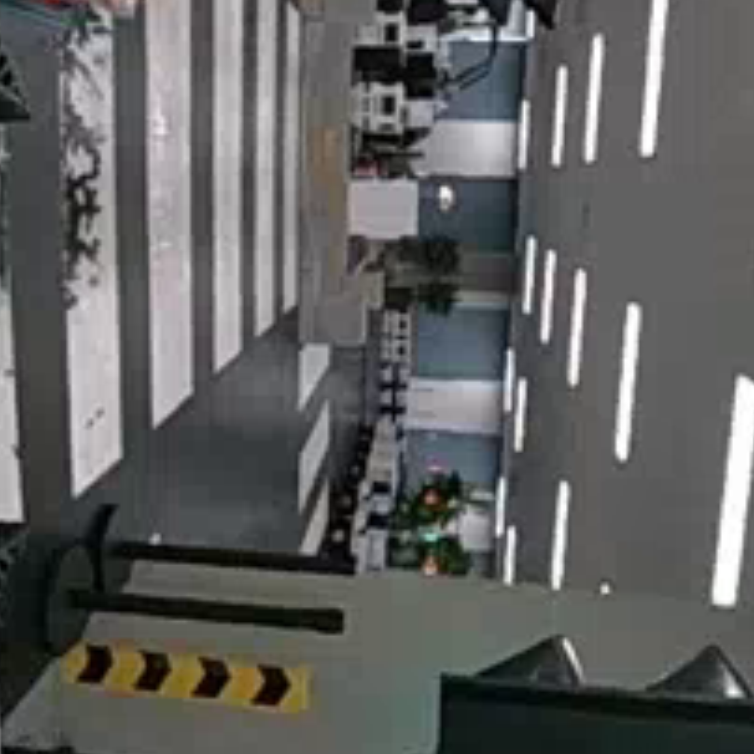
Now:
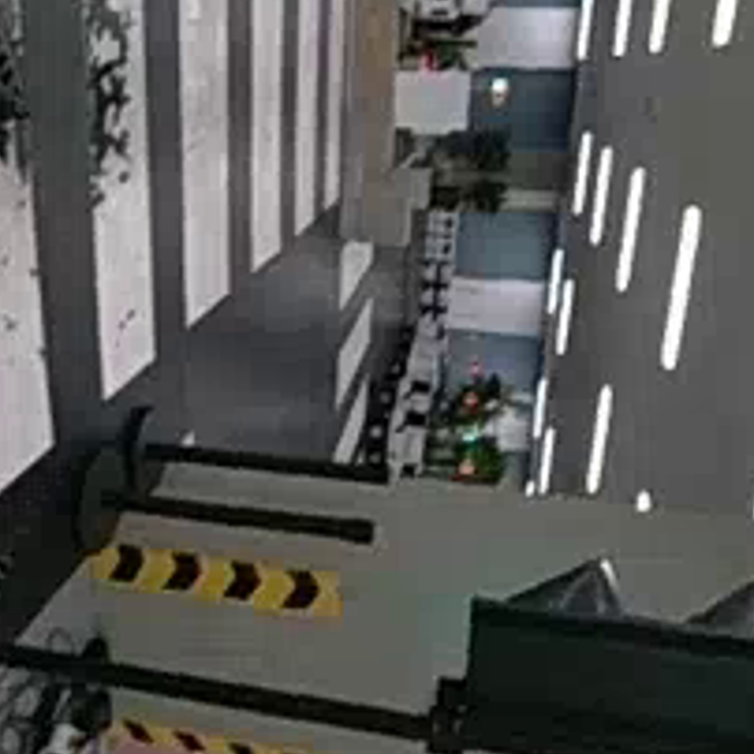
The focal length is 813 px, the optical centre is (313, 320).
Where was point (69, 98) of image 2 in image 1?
[45, 208]
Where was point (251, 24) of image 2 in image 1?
[213, 139]
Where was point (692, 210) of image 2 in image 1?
[633, 308]
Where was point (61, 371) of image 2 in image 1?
[33, 467]
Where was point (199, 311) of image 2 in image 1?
[165, 411]
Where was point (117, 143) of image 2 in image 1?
[88, 250]
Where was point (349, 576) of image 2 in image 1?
[318, 670]
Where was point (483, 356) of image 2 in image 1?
[442, 454]
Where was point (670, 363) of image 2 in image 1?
[622, 456]
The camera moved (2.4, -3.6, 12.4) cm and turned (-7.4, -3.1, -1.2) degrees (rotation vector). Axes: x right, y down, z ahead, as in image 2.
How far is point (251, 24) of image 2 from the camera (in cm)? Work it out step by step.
In image 1: (213, 139)
Lens distortion: small
With the camera's turn undone = (213, 139) rotated by (7.4, 3.1, 1.2) degrees = (260, 24)
Disparity in x = 260 − 251 = 9 px, too small to triangulate
Estimated depth ≈ 375.4 cm
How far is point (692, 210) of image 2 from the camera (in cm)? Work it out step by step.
In image 1: (633, 308)
Lens distortion: small
With the camera's turn undone = (633, 308) rotated by (7.4, 3.1, 1.2) degrees = (690, 208)
Disparity in x = 690 − 692 = -2 px, too small to triangulate
Estimated depth ≈ 602.5 cm
